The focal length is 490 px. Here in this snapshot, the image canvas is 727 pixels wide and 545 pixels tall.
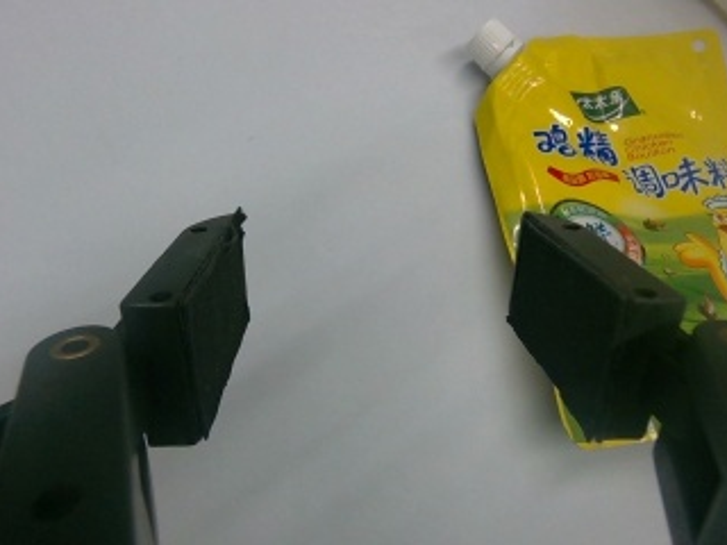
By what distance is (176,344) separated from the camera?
0.08 metres

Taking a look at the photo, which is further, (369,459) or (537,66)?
(537,66)

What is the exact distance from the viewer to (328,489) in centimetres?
16.7

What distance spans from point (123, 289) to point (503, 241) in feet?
0.51

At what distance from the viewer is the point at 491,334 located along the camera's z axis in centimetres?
20.1

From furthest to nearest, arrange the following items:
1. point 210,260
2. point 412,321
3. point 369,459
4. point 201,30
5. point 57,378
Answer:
point 201,30 → point 412,321 → point 369,459 → point 210,260 → point 57,378

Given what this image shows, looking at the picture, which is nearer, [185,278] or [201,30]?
[185,278]

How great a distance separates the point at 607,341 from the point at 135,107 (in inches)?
8.14

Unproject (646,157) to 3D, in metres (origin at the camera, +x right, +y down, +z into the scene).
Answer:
(0.135, -0.055, 0.239)

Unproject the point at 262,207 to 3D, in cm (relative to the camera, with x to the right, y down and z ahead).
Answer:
(-4.2, -2.7, 20.3)

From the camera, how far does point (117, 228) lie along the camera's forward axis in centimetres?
18.8

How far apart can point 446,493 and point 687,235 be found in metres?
0.15

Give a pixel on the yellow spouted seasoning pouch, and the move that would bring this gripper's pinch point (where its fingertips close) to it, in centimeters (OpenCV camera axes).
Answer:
(664,194), offset (13.7, -3.2, 12.2)

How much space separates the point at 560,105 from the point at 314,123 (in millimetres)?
120

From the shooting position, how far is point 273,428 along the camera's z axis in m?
0.17

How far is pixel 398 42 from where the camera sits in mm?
254

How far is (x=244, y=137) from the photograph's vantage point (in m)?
0.21

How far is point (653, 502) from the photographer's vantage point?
186mm
